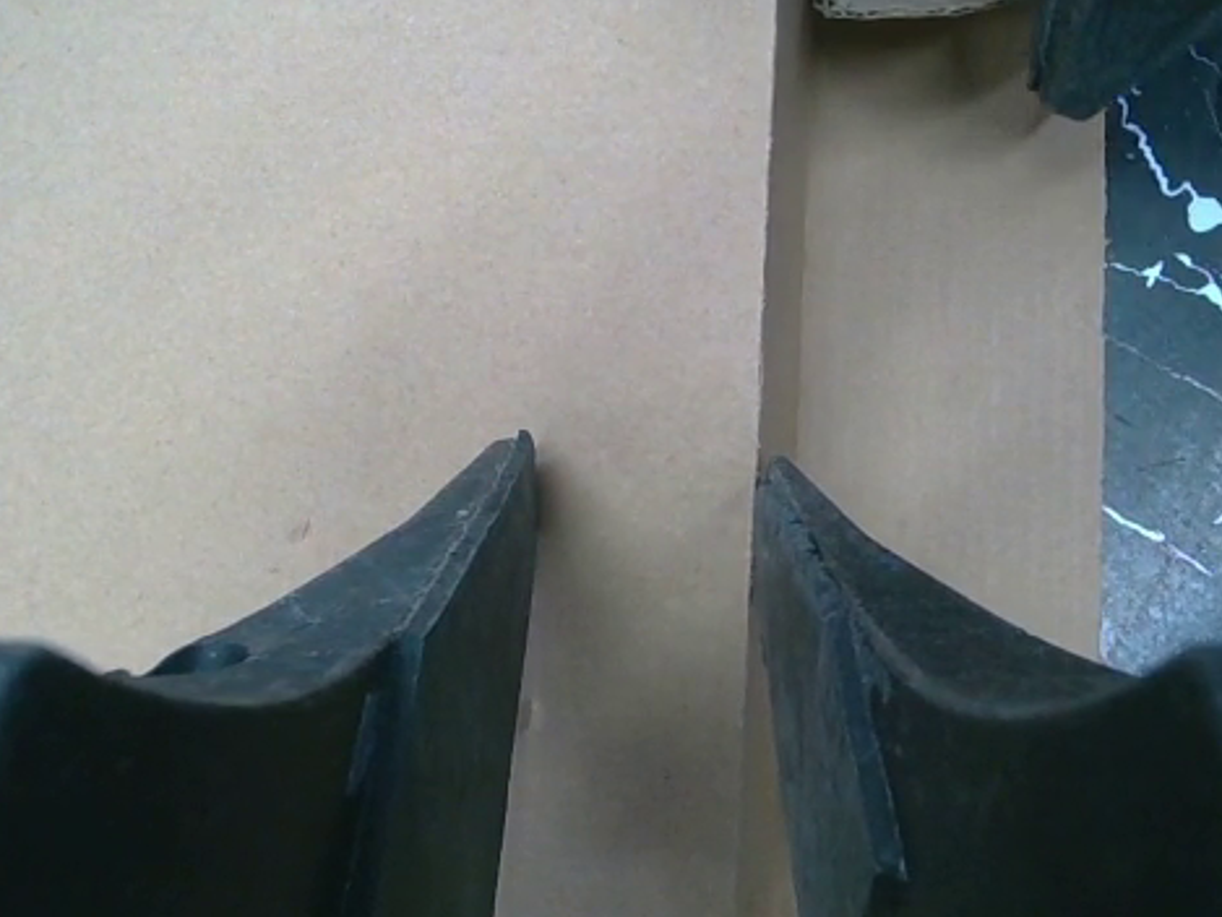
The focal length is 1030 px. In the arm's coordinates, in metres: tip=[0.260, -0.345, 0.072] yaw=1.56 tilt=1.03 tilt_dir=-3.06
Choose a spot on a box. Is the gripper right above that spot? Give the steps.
Box: pixel (300, 162)
Going straight down, the gripper lands at: (643, 480)
Error right in the picture ≈ -0.055 m
Error up in the picture ≈ 0.049 m
Picture right, in the arm's axes = (cos(yaw), sin(yaw)) = (cos(1.56), sin(1.56)) = (0.011, 1.000)
Picture up, in the arm's axes = (-sin(yaw), cos(yaw)) = (-1.000, 0.011)
Move = error right · picture right + error up · picture up = -0.055 · (0.011, 1.000) + 0.049 · (-1.000, 0.011) = (-0.050, -0.054) m
Target = tip + move = (0.260, -0.345) + (-0.050, -0.054) = (0.210, -0.399) m
Length of the move = √((-0.050)² + (-0.054)²) = 0.074 m
Lined up (within 0.02 m)? 0.074 ≥ 0.02, so no
